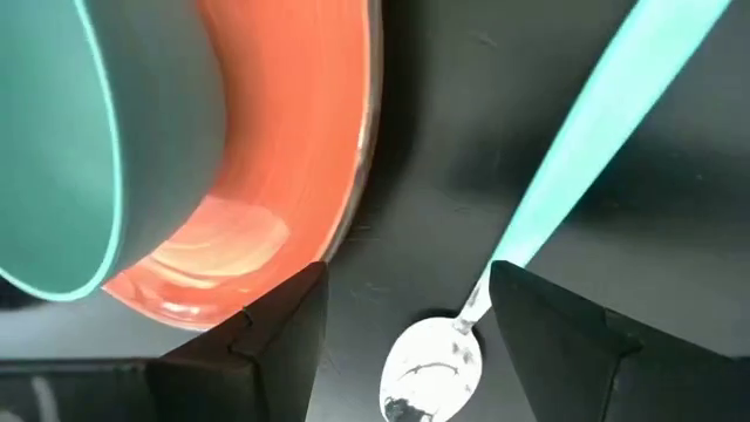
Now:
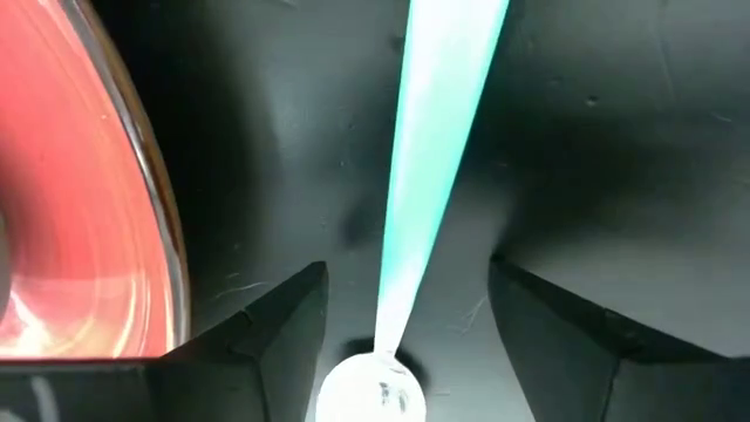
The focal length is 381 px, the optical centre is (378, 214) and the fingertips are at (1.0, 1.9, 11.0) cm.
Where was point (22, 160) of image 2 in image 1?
[262, 93]
